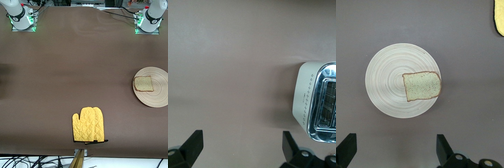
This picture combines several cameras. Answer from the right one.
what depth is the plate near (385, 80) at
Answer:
Estimated at 0.557 m.
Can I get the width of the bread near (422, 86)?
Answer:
Something like 0.140 m.
